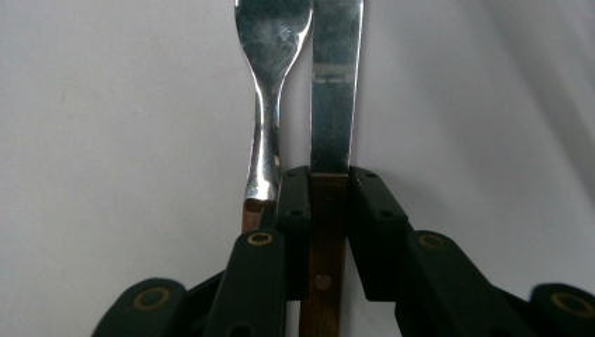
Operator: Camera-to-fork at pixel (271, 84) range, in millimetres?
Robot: 96mm
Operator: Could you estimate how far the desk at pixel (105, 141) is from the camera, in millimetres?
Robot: 104mm
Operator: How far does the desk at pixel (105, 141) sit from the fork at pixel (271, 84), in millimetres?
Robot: 60mm
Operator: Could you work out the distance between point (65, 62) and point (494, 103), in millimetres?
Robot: 138mm
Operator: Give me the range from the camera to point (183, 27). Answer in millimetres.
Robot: 94mm
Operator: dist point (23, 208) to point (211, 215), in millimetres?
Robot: 70mm
